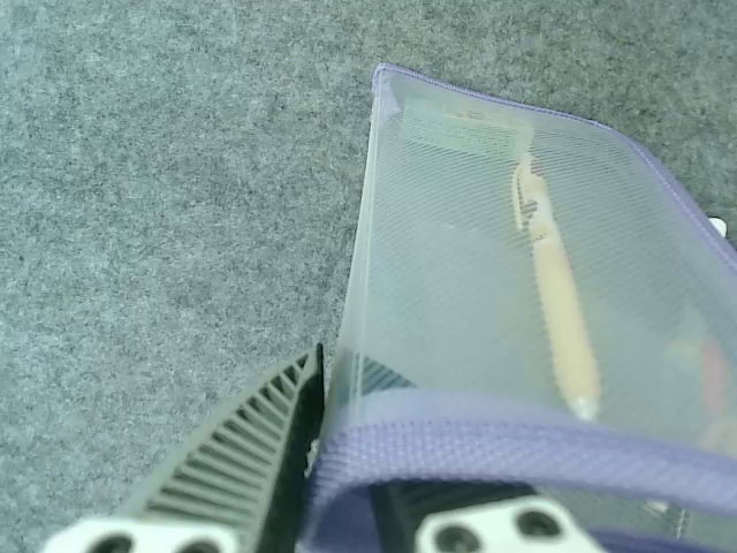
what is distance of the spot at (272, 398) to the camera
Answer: 8.9 cm
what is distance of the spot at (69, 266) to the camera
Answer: 25.4 cm
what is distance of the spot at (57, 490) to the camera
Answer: 25.5 cm
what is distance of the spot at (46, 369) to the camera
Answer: 25.5 cm
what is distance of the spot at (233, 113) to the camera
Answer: 25.5 cm
